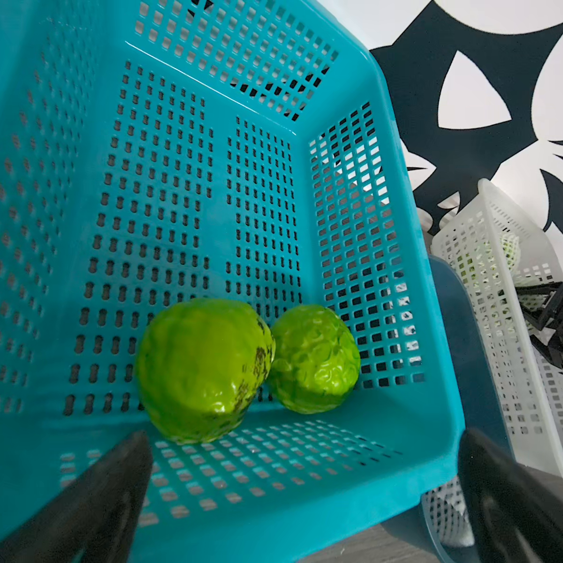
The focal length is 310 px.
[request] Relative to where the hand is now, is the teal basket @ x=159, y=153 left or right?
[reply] left
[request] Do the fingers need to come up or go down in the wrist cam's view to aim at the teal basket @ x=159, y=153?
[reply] up
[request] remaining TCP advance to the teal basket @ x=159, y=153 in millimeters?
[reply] roughly 198 millimeters
